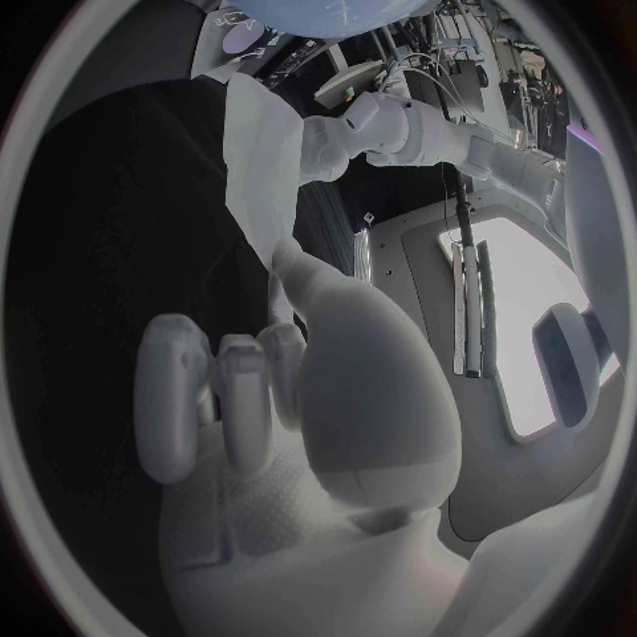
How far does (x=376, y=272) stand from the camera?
2.110 m

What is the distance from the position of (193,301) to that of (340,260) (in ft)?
5.314

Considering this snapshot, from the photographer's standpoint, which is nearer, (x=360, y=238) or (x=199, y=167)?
(x=199, y=167)

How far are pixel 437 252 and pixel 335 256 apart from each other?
117.5cm

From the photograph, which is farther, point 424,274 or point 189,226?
point 424,274

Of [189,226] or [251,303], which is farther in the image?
[251,303]

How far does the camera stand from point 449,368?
41.56 inches

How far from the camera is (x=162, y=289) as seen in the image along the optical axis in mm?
363

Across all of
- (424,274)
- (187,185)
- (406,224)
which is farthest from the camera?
(406,224)

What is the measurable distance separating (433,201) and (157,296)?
3188 millimetres

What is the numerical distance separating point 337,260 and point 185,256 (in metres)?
1.535

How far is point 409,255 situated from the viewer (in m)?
1.914

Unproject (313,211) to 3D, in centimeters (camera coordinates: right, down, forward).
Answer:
(0.6, -76.4, 149.3)

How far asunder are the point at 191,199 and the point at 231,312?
34.4 cm

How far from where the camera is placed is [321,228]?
156.1 cm

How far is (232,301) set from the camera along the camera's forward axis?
58.3 cm

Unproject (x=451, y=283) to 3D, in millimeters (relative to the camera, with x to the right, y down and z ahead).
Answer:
(1304, -262, 1372)

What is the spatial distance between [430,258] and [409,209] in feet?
3.690

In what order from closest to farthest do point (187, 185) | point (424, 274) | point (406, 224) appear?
point (187, 185), point (424, 274), point (406, 224)

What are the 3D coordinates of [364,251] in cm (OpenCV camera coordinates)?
(75.0, -78.4, 249.0)

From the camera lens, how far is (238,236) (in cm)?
64.4

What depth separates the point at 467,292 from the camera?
43.9cm

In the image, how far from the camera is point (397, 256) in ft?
6.654
